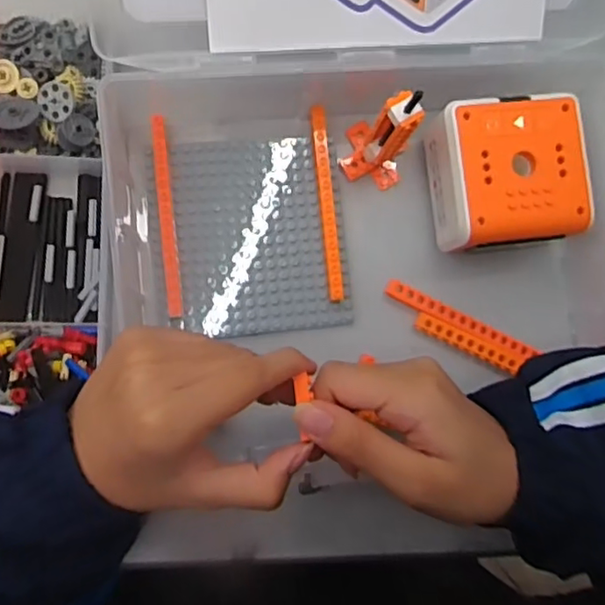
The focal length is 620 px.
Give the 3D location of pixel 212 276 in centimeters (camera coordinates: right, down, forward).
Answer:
(-5.8, -1.7, 40.0)

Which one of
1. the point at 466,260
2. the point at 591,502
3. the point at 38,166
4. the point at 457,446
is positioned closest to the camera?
the point at 457,446

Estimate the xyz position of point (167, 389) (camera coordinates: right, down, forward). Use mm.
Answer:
(-56, 36, 256)

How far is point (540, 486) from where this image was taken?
289 mm

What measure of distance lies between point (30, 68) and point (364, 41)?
20.4 centimetres

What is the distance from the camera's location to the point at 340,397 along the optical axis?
0.932ft

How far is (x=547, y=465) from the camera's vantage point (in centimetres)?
29.2

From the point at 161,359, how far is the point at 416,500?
0.13m

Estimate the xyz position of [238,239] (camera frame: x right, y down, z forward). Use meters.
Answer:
(-0.043, -0.042, 0.408)

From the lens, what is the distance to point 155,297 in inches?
15.32

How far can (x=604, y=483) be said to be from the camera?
306 mm

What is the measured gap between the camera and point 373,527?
1.278 ft

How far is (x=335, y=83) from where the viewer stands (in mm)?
404

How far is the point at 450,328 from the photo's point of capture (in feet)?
1.35

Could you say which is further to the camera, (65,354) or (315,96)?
(315,96)

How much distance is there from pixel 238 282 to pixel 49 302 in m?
0.12

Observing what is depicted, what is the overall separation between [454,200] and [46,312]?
0.26 meters

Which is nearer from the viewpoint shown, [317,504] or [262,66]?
[262,66]

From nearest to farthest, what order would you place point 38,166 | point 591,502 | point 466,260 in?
point 591,502 < point 38,166 < point 466,260

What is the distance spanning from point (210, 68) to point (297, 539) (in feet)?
0.95

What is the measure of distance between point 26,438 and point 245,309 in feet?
0.51

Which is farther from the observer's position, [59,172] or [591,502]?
[59,172]

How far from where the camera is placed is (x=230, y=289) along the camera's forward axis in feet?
1.31
